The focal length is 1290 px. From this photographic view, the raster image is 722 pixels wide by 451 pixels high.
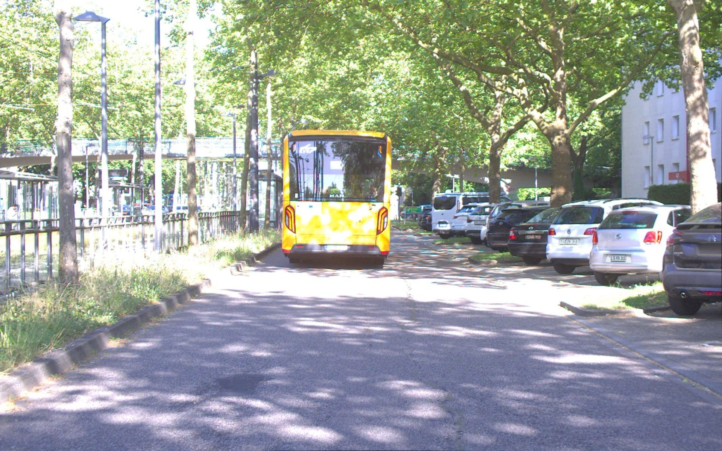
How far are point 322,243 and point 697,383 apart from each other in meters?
18.7

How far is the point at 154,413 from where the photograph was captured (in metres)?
9.24

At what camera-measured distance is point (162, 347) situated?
1314cm

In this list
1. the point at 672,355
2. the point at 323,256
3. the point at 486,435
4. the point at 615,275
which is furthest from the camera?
the point at 323,256

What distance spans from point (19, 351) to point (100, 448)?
3023 millimetres

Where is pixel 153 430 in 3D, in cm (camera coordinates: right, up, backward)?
(-137, -138, -857)

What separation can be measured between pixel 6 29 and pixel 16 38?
98 cm

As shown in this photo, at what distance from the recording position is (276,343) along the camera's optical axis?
13.8 meters

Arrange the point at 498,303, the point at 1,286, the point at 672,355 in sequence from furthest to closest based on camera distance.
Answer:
1. the point at 498,303
2. the point at 1,286
3. the point at 672,355

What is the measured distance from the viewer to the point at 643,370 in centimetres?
1193

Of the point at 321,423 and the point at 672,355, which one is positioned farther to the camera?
the point at 672,355

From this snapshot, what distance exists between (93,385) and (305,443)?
9.87 feet

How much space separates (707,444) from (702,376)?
3187 mm

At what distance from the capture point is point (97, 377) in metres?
10.9

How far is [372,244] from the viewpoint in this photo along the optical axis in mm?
29513

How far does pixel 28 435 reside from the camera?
834 centimetres

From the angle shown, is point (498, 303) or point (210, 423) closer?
point (210, 423)

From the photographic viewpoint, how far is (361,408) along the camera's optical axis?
9.58m

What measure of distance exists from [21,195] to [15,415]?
5692 cm

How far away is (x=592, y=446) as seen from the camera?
8136mm

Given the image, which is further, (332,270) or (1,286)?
(332,270)

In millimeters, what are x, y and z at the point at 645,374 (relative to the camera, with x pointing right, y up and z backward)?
(2576, -1374, -11560)

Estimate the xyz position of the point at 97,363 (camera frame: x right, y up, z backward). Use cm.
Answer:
(-241, -131, -1190)
